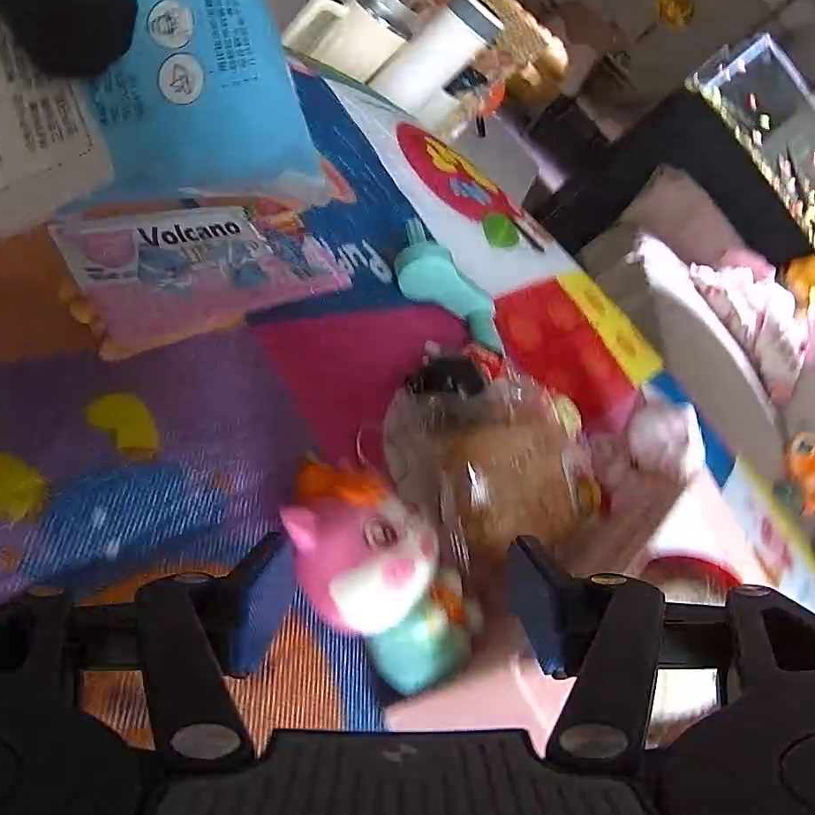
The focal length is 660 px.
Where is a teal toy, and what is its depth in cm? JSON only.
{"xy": [442, 282], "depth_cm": 33.6}
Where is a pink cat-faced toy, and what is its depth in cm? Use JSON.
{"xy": [381, 581], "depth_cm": 16.5}
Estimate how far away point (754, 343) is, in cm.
171.6
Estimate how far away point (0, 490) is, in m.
0.14
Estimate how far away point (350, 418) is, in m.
0.25
